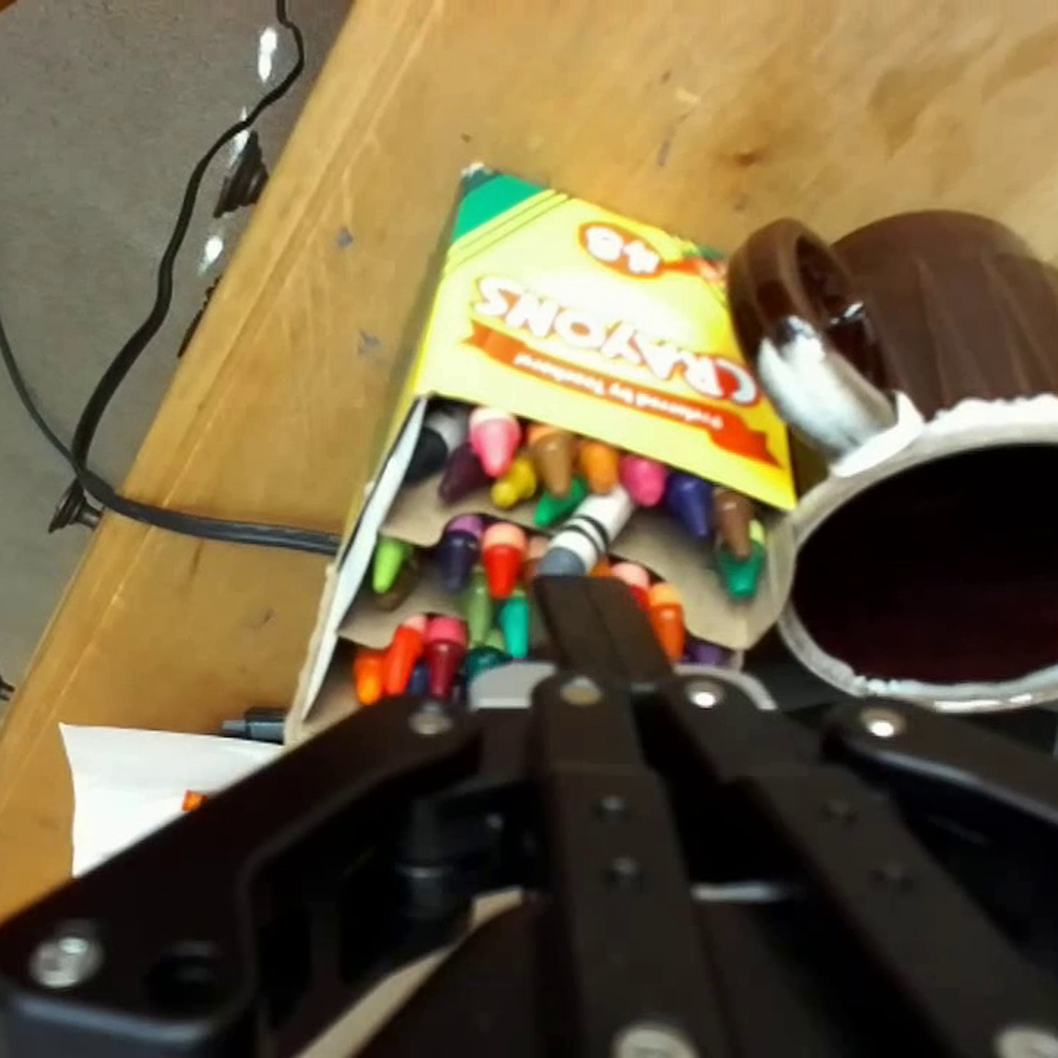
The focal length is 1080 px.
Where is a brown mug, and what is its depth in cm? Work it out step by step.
Pixel: (1008, 526)
Edges: (947, 213), (1021, 705)
Size in pixels = √((1021 - 947)² + (705 - 213)²) = 498 px
Actual size ≈ 10.0 cm
Distance = focal length · actual size / size in pixels = 1080 · 10.0 / 498 = 21.7 cm
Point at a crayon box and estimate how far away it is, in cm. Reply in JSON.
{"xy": [578, 335], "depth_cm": 21.2}
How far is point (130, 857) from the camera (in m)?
0.098
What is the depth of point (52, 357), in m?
1.337
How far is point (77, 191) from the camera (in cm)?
116.6
